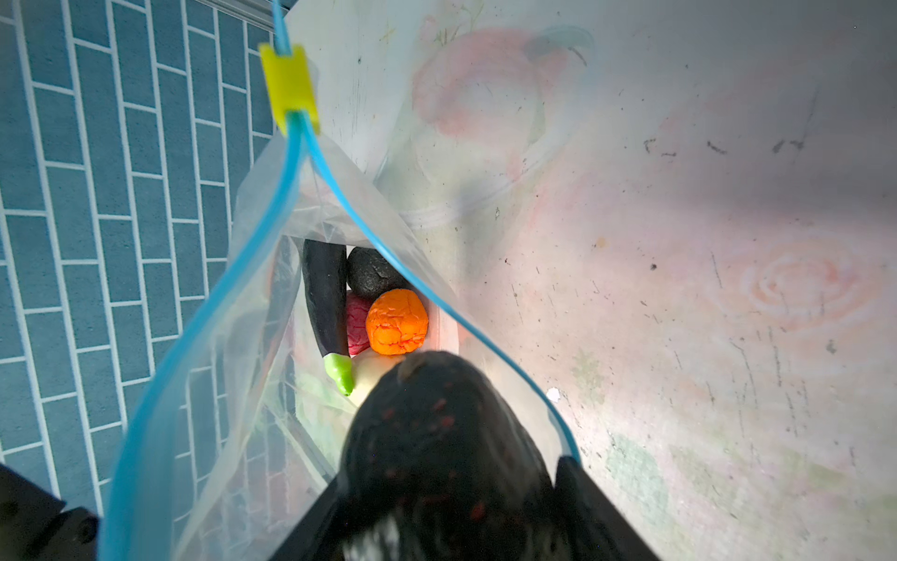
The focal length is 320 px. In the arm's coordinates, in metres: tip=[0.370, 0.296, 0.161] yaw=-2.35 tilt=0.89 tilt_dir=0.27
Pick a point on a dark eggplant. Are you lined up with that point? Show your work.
Dark eggplant: pixel (323, 296)
Spot straight below the gripper: (625, 369)
Error right in the picture ≈ -0.237 m
Error up in the picture ≈ 0.034 m
Picture right, in the arm's axes = (cos(yaw), sin(yaw)) = (cos(-2.35), sin(-2.35)) = (-0.703, -0.711)
Picture up, in the arm's axes = (-sin(yaw), cos(yaw)) = (0.711, -0.703)
Move = error right * picture right + error up * picture up = -0.237 * (-0.703, -0.711) + 0.034 * (0.711, -0.703) = (0.191, 0.145) m
New position = tip + move = (0.370, 0.296) + (0.191, 0.145) = (0.561, 0.441) m
Distance to move = sqrt(0.191^2 + 0.145^2) = 0.240 m
Lined up (within 0.02 m)? 0.240 >= 0.02, so no
